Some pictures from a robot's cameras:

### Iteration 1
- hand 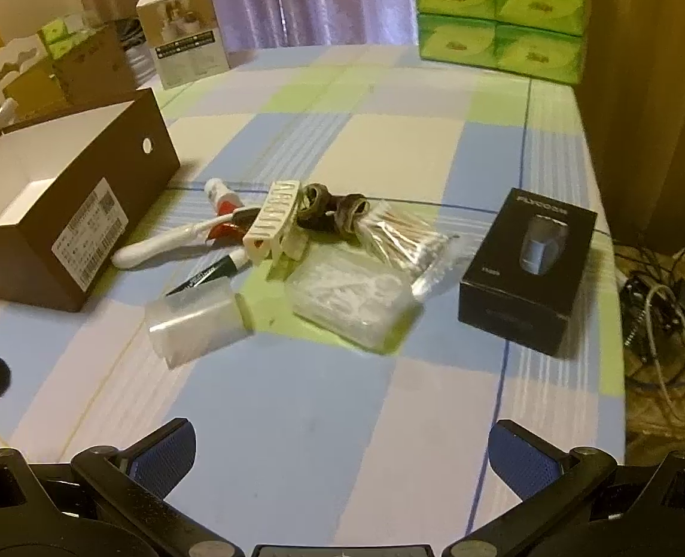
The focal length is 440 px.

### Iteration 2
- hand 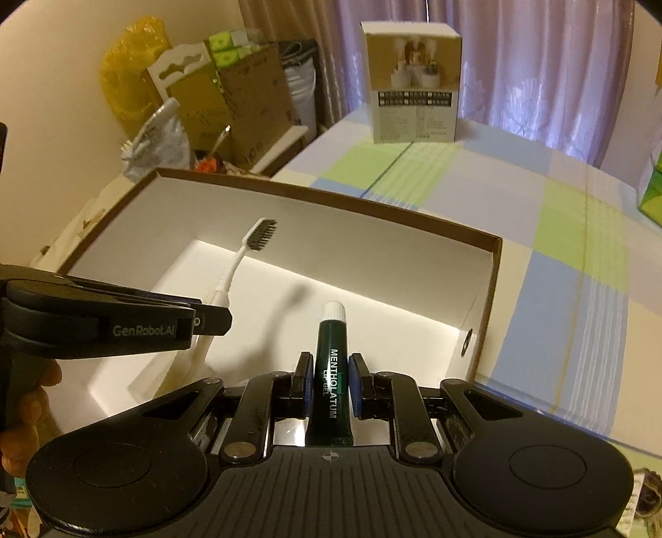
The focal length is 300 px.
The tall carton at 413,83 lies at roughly 34.8cm from the camera.
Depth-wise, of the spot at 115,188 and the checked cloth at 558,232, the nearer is the checked cloth at 558,232.
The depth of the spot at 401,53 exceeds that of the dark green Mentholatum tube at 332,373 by 18.7cm.
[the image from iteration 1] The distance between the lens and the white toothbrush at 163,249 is 41.3cm.
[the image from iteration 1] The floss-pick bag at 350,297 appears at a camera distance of 33.3cm.
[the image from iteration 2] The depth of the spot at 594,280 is 25.4cm.
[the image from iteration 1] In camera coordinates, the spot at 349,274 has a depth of 34.6cm.
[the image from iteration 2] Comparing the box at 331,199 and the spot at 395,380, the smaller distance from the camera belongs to the spot at 395,380.
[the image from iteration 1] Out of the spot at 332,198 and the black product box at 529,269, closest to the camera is the black product box at 529,269.
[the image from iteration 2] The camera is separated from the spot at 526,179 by 36.0cm.
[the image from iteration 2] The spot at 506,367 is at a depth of 22.6cm.
